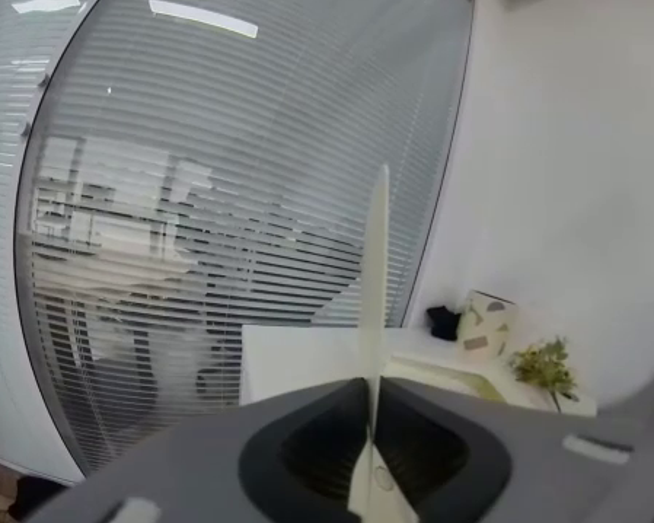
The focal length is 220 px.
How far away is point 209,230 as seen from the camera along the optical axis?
17.95 inches

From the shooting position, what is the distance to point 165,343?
0.451 metres

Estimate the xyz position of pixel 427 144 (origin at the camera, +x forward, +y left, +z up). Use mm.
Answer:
(633, -322, 393)

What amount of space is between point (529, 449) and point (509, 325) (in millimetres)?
730

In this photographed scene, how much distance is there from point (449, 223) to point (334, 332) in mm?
529

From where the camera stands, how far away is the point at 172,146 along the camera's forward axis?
0.390m

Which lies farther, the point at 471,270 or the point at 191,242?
the point at 471,270

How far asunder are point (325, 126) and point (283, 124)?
0.105 m

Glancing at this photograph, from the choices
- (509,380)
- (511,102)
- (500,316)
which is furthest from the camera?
(511,102)

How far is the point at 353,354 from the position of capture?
463mm

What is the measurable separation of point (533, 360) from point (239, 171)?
87.0cm

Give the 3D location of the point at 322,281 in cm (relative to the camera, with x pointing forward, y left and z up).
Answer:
(58.6, 1.2, -5.5)

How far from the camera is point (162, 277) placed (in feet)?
1.415

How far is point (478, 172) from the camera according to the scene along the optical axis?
702 millimetres

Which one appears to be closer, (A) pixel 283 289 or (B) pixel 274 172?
(B) pixel 274 172

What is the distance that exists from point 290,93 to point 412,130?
1.257 ft

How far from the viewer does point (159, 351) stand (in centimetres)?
44.7

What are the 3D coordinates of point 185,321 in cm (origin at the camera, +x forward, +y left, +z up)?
(46.5, 33.2, -13.4)

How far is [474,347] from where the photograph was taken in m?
0.563

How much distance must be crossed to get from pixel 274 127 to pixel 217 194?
0.643 ft

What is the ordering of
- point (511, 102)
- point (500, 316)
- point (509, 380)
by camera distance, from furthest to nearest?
point (511, 102) → point (500, 316) → point (509, 380)

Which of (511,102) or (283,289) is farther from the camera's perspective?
(511,102)

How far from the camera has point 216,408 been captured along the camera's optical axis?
52.6cm
